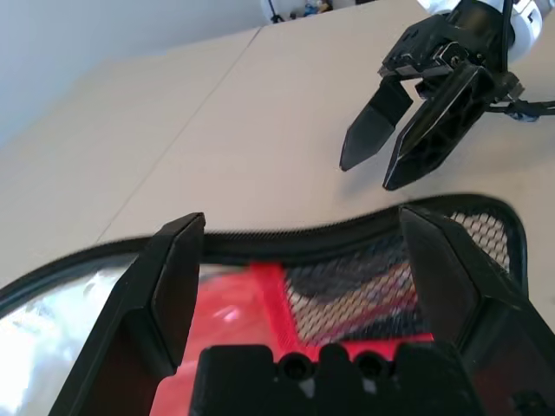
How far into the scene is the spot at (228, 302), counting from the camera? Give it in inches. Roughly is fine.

roughly 11 inches

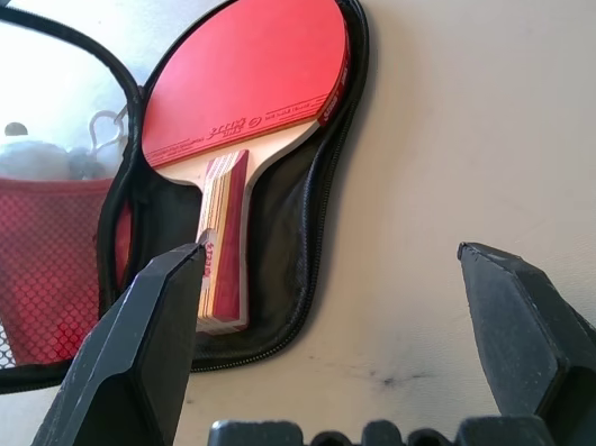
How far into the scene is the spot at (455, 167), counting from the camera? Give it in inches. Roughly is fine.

roughly 8 inches

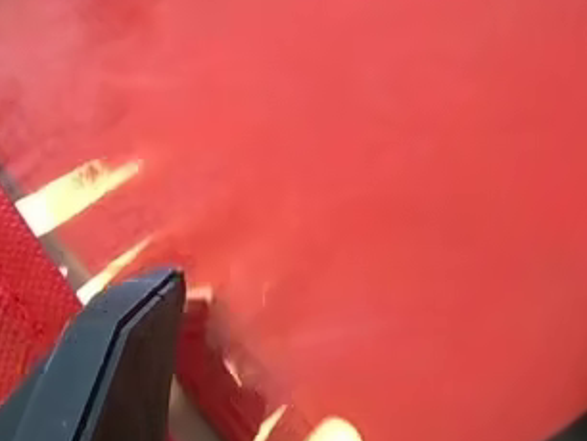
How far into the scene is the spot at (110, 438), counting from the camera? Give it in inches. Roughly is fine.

roughly 4 inches

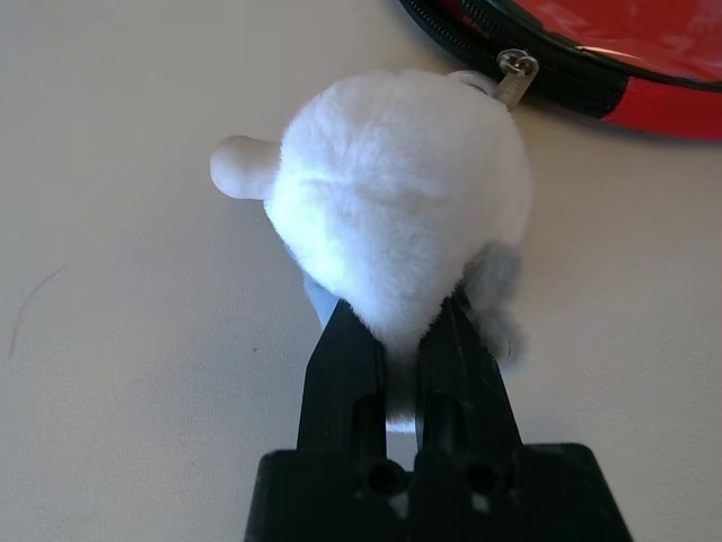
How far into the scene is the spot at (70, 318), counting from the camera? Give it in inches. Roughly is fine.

roughly 5 inches

